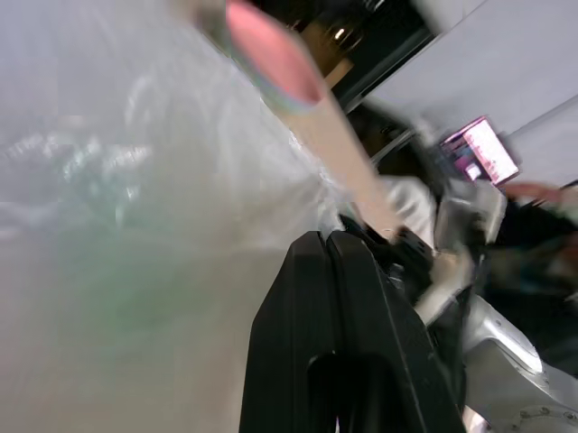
The depth at pixel (256, 66) is 40 cm.
The depth at pixel (323, 301) is 6 cm.
The depth at pixel (420, 336) is 6 cm.
The depth at pixel (326, 275) is 7 cm.
The depth at pixel (405, 210) is 83 cm.
The depth at pixel (533, 362) is 26 cm.
From the lens, pixel (507, 390) is about 25 cm away.
